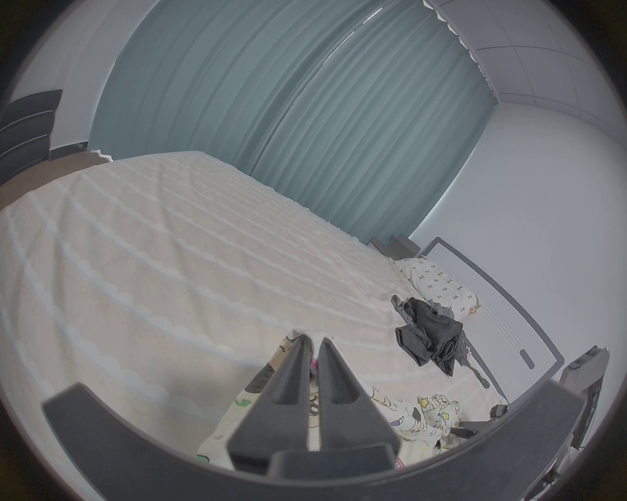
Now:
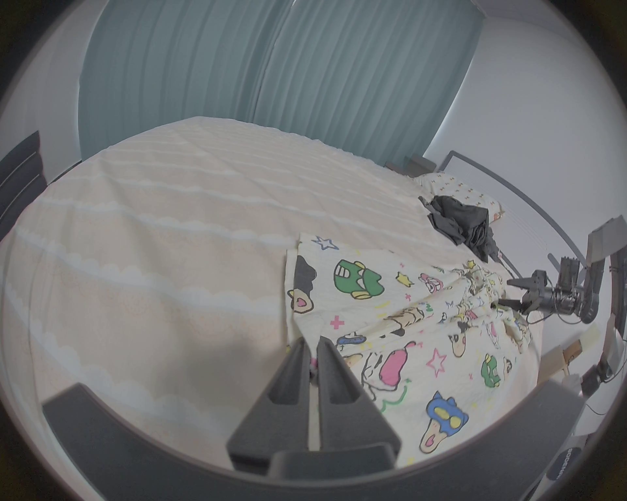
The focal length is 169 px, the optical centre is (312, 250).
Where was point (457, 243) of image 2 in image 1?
[420, 363]
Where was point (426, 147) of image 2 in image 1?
[414, 230]
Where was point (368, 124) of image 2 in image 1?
[362, 200]
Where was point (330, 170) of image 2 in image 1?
[301, 265]
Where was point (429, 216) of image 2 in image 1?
[397, 331]
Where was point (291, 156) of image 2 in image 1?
[263, 241]
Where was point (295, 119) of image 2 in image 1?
[293, 180]
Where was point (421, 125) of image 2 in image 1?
[413, 208]
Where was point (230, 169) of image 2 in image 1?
[177, 266]
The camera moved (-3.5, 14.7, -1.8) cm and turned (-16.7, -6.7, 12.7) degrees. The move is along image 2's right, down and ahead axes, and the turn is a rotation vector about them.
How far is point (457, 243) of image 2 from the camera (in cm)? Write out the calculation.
Match in image 1: (420, 363)
Lens distortion: too large to triangulate
Depth by eye: about 40.9 cm
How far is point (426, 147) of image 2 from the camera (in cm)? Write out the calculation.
Match in image 1: (414, 230)
Lens distortion: too large to triangulate
Depth by eye: about 143.5 cm
